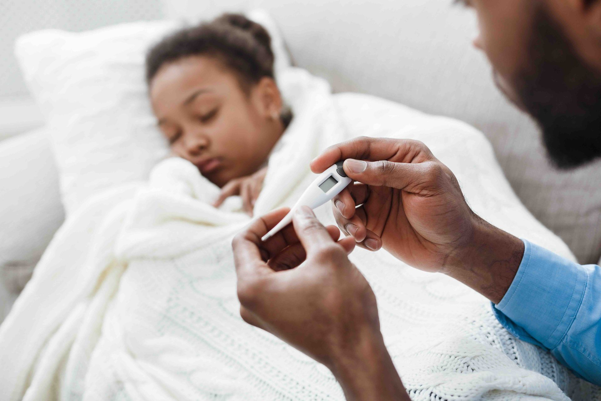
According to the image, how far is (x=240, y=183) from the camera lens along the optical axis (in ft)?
2.88

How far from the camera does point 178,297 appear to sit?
2.21ft

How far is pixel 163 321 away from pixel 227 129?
46 centimetres

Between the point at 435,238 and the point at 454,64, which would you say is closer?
the point at 435,238

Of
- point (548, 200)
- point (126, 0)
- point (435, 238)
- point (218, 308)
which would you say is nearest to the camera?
point (435, 238)

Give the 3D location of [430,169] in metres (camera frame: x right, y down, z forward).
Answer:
(0.14, -0.03, 0.47)

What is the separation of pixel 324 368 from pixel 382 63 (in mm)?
704

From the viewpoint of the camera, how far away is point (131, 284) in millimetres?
675

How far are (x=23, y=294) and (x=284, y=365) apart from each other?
0.47 m

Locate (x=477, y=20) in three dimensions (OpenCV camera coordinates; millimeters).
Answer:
(234, -238, 562)

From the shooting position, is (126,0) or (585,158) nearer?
(585,158)

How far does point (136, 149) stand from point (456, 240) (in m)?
0.78

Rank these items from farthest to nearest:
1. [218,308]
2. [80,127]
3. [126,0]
[126,0] > [80,127] > [218,308]

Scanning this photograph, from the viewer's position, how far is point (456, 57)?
86 centimetres

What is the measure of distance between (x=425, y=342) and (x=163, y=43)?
941 mm

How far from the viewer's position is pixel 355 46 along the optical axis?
1025mm

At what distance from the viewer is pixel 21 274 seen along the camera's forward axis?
854 millimetres

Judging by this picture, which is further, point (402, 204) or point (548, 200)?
point (548, 200)

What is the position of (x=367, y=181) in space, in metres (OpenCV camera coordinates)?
(0.07, -0.02, 0.46)

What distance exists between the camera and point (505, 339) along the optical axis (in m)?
0.51

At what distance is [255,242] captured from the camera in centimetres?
46

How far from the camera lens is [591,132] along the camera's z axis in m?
0.48

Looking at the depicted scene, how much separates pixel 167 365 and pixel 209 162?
1.57 feet
